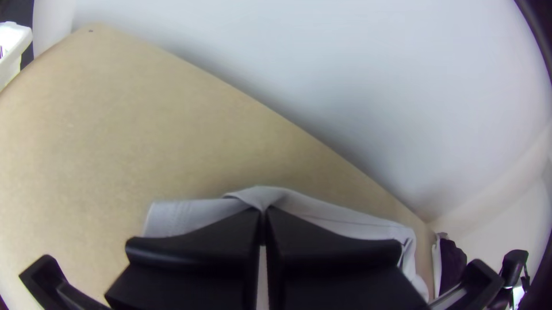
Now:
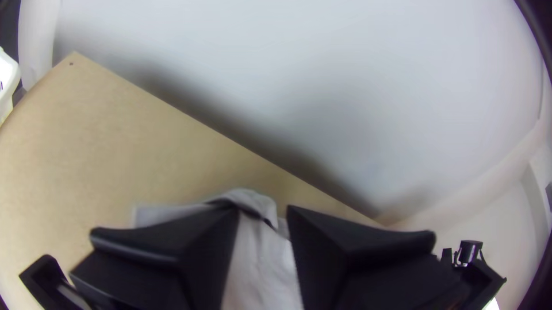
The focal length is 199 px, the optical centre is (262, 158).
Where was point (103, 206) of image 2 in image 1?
[114, 183]
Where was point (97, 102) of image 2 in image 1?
[119, 63]
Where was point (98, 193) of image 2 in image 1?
[108, 165]
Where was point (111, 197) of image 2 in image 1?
[126, 170]
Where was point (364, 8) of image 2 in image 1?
out of view
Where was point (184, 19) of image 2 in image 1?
out of view
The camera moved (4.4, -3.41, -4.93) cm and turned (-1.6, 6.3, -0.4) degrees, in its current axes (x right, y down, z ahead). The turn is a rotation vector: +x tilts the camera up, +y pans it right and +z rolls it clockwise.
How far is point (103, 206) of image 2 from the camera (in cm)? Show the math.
Same point in image 1: (114, 183)
Lens distortion: too large to triangulate
Estimated depth ≈ 14.5 cm
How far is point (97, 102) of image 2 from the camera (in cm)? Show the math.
Same point in image 1: (119, 63)
Lens distortion: too large to triangulate
Estimated depth ≈ 18.0 cm
